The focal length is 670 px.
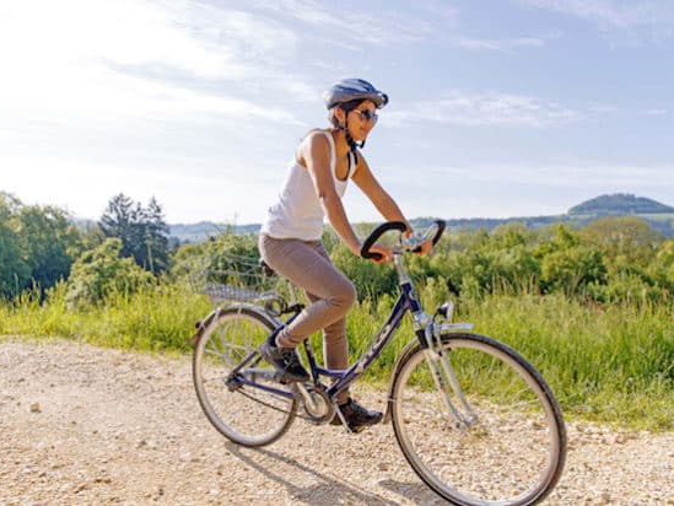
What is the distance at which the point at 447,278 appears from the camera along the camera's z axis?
23.8m

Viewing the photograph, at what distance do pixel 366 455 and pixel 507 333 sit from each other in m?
2.51

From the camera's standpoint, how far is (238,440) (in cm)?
430

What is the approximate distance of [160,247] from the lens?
74.5 meters

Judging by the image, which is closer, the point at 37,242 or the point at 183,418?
the point at 183,418

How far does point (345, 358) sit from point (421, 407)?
56 cm

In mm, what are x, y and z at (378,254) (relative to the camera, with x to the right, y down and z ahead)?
(202, 9, 3255)

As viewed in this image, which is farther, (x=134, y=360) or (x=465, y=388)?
(x=134, y=360)

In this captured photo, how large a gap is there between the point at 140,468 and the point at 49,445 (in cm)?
72

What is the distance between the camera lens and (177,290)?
28.0 ft

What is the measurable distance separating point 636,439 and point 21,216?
49270 millimetres

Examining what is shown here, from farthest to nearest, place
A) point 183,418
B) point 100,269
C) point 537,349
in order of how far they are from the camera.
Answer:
1. point 100,269
2. point 537,349
3. point 183,418

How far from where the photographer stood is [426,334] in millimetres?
3319

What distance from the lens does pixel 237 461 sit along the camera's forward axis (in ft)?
13.3

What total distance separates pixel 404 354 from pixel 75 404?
2860 millimetres

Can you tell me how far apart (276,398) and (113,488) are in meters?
1.02

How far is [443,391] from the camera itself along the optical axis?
343 cm

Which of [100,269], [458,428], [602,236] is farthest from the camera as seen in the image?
[602,236]

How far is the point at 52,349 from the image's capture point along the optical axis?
6875 mm

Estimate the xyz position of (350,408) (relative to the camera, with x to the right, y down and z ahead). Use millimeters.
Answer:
(76, 870, 3773)

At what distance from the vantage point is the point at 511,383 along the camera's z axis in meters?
4.37

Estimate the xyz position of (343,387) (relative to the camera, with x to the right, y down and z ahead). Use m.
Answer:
(0.03, 0.73, 3.68)
